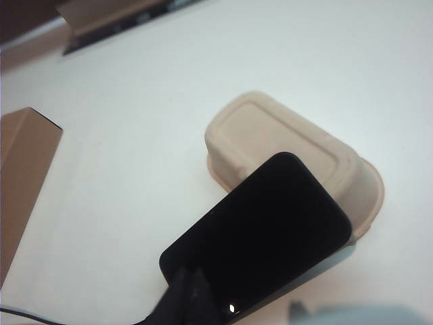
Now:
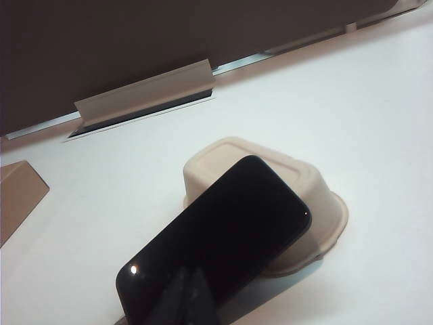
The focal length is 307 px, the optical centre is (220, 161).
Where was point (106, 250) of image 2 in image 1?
[138, 212]
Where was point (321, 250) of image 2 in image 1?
[355, 234]
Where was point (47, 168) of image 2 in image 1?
[52, 101]
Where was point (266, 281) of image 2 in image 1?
hidden
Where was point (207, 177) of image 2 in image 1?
[233, 153]
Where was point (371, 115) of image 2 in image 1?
[420, 46]
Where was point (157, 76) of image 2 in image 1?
out of view
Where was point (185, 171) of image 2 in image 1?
[207, 141]
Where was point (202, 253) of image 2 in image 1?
[239, 254]
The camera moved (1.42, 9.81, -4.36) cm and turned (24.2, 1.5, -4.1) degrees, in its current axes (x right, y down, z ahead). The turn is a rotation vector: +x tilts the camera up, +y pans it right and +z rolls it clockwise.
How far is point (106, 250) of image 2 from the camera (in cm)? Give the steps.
Match in image 1: (138, 212)
Lens distortion: small
Without the rotation = (138, 212) rotated by (-24.2, -1.5, 4.1) degrees = (104, 358)
Parallax in y = 358 − 250 = 108 px
Pixels from centre = 358 − 161 = 197 px
Depth = (focal length × move down − pixels from centre × move ahead) ÷ parallax = (307 × 9.81 − 197 × (-4.36)) ÷ 108 = (3011.67 − (-858.92)) ÷ 108 = 3870.59 ÷ 108 = 35.8 cm
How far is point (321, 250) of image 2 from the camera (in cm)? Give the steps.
Match in image 1: (355, 234)
Lens distortion: small
Without the rotation = (355, 234) rotated by (-24.2, -1.5, 4.1) degrees = (364, 408)
Parallax in y = 408 − 250 = 158 px
Pixels from centre = 408 − 161 = 247 px
Depth = (focal length × move down − pixels from centre × move ahead) ÷ parallax = (307 × 9.81 − 247 × (-4.36)) ÷ 158 = (3011.67 − (-1076.92)) ÷ 158 = 4088.59 ÷ 158 = 25.9 cm
